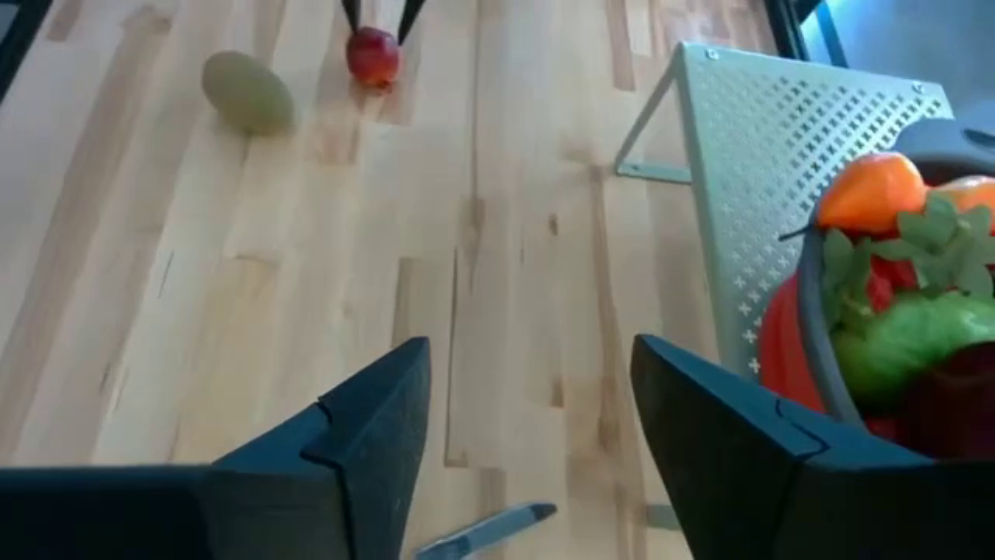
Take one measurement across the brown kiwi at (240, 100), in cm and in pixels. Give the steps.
Physical span ≈ 5.3 cm
Edges: (223, 118), (270, 72)
Span in the image = √((270 - 223)² + (118 - 72)²) = 66 px
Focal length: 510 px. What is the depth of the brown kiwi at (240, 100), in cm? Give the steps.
Distance from the camera = focal length · physical span / span in the image = 510 · 5.3 / 66 = 41.0 cm
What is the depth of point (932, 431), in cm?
17.6
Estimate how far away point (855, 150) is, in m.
0.342
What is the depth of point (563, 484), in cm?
35.7
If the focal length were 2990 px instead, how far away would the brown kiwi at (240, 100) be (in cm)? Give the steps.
Distance from the camera = focal length · physical span / span in the image = 2990 · 5.3 / 66 = 240.1 cm
